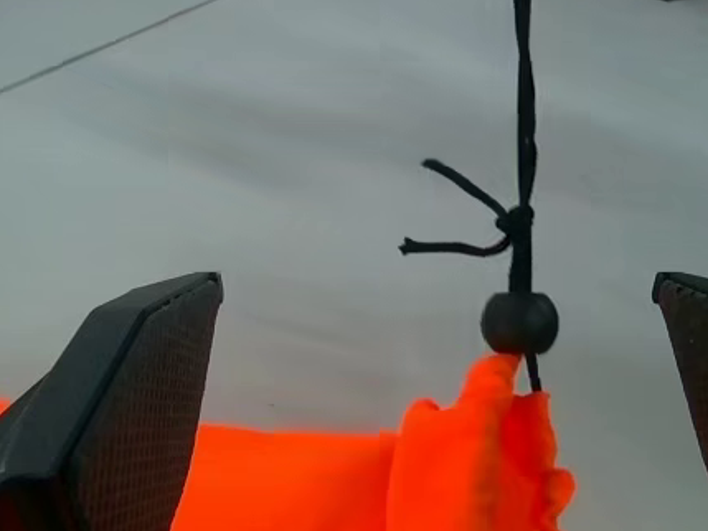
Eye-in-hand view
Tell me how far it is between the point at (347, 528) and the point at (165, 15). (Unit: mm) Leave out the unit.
307
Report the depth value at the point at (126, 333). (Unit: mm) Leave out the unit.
73
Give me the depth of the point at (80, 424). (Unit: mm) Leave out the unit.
63
